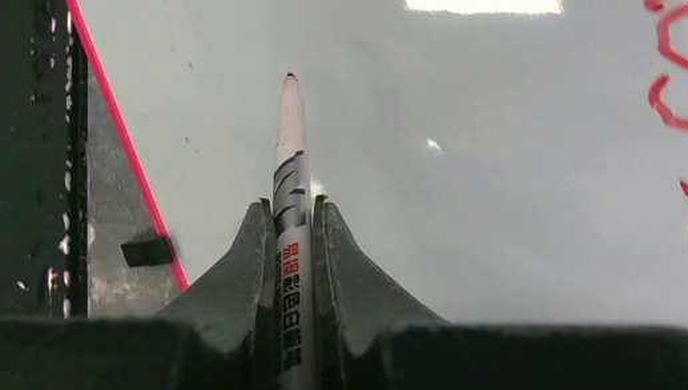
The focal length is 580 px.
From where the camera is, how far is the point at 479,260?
213 mm

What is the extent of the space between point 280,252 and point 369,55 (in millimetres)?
122

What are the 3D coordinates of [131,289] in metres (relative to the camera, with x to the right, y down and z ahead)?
(-0.112, 0.050, 0.300)

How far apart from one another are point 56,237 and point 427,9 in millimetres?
220

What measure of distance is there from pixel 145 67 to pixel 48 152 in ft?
0.265

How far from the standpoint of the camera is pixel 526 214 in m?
0.202

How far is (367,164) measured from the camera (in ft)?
0.726

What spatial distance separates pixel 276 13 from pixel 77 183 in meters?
0.150

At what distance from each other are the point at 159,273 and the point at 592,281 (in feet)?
0.684

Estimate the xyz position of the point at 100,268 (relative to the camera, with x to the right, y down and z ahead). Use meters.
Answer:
(-0.128, 0.038, 0.297)

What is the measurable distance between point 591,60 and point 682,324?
0.289 feet

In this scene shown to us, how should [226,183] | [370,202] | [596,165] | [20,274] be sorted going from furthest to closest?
[20,274] > [226,183] > [370,202] > [596,165]

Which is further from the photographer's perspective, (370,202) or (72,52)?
(72,52)

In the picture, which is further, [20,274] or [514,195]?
[20,274]

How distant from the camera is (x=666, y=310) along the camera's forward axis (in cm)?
19.3

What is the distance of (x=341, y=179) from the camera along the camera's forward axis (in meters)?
0.228

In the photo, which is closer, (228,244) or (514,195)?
(514,195)

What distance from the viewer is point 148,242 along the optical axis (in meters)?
0.274

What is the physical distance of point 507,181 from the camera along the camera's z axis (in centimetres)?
20.1

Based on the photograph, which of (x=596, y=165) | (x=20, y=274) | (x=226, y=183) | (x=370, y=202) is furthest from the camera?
(x=20, y=274)

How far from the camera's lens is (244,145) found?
243mm

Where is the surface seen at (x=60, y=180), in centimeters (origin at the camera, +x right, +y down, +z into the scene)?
(-14.8, -0.8, 29.1)

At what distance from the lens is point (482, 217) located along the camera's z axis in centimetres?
20.8
